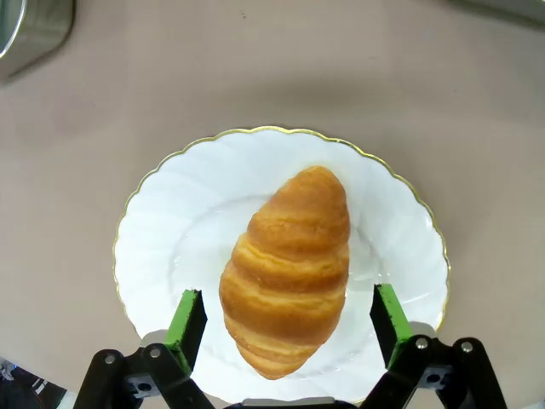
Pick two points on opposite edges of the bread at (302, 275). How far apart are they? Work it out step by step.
True size ≈ 6.2 cm
Opposite edges: (235, 245), (344, 295)
Apparent size = √((344 − 235)² + (295 − 245)²) = 120 px
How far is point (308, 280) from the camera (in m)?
0.141
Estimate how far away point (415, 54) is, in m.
0.138
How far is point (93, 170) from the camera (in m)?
0.187
